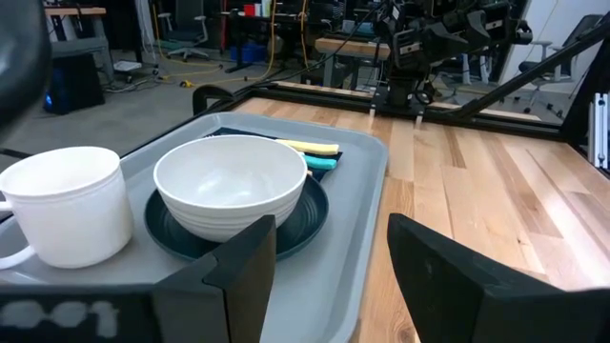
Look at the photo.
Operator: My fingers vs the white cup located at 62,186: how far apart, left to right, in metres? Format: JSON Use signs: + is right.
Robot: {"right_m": -0.214}
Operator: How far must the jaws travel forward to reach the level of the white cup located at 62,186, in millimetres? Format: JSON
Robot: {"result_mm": 138}
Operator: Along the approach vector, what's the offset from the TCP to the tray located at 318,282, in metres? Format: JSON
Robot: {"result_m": 0.142}
